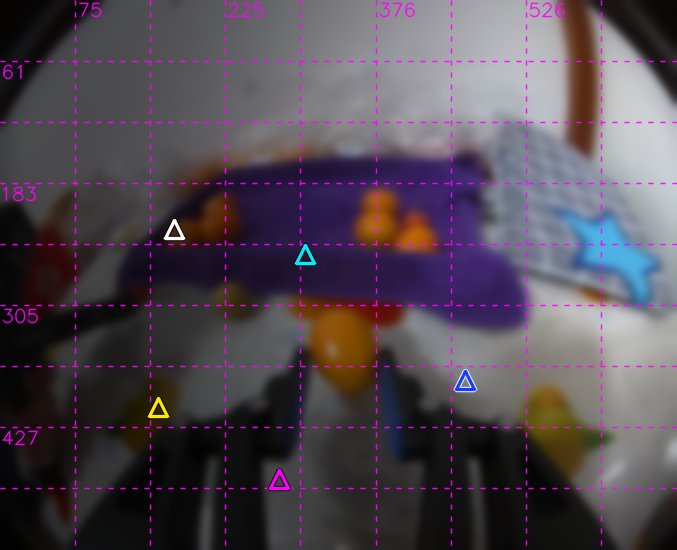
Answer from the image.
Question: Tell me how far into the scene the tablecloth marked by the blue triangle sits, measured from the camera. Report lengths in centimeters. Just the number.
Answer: 13

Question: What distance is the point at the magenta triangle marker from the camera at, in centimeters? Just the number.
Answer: 10

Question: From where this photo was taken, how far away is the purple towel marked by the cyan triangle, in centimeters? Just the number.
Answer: 17

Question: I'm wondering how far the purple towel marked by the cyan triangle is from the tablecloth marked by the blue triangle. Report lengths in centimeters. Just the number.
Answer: 13

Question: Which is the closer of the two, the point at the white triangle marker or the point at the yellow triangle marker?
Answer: point at the yellow triangle marker

